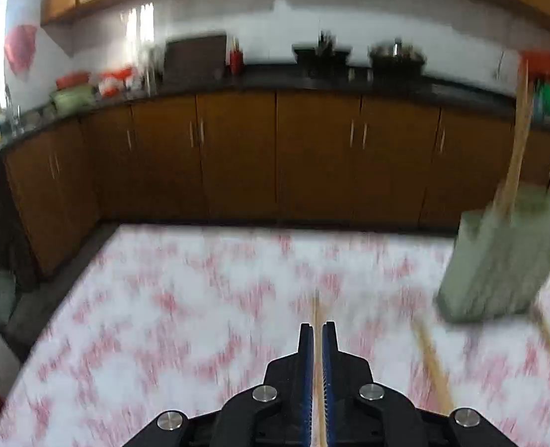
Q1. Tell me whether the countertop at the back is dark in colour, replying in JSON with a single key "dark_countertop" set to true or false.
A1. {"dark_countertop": true}

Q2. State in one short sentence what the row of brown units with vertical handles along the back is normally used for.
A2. They are cabinets for storing household items.

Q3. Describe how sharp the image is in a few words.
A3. Soft and blurry overall

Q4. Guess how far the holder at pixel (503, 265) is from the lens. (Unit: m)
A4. 0.23 metres.

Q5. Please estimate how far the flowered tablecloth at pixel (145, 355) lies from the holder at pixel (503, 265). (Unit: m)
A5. 0.36 metres.

